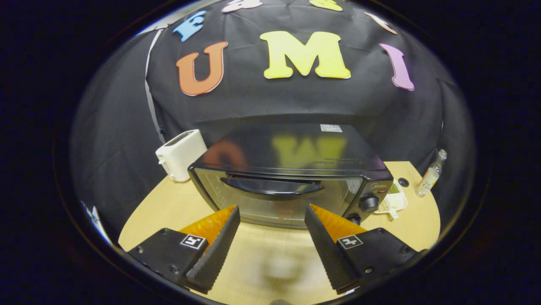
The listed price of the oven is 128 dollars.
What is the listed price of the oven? 128 dollars.
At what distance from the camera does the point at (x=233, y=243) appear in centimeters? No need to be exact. 24 cm
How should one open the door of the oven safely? Pull it gently by the handle.
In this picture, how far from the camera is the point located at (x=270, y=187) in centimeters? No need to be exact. 15 cm
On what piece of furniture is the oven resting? On a light wooden table.
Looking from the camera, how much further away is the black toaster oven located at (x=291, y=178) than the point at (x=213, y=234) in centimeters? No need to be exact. 8 cm
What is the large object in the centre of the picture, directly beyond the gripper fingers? It is a black toaster oven.
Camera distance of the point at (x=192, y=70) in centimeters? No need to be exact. 45 cm
